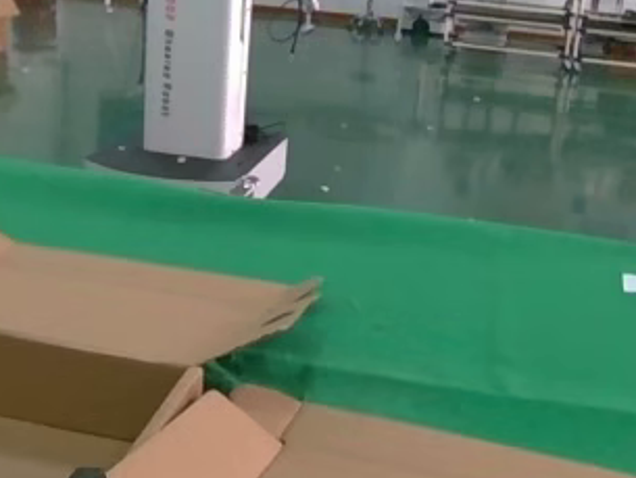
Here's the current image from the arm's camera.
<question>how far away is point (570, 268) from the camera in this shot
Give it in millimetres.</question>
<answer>719</answer>
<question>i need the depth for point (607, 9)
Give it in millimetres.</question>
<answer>5691</answer>
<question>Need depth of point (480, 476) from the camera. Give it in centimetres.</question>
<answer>45.0</answer>
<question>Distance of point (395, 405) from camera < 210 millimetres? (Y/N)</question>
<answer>N.</answer>
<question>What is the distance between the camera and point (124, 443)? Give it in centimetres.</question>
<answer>46.8</answer>
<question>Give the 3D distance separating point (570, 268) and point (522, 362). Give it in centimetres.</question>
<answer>17.9</answer>
